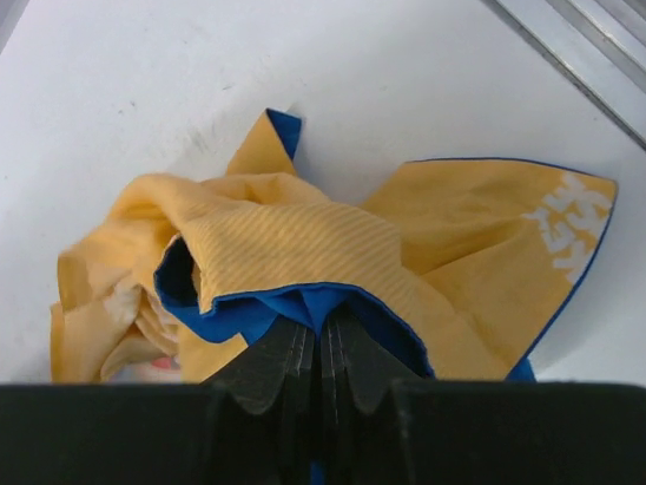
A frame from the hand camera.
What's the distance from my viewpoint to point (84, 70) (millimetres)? Its depth is about 455 mm.
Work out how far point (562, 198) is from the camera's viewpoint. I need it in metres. 0.306 m.
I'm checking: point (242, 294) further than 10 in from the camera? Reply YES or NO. NO
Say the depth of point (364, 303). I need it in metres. About 0.124 m.
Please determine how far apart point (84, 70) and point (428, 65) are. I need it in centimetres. I get 33.7 cm.
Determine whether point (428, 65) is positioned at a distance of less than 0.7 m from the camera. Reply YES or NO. YES
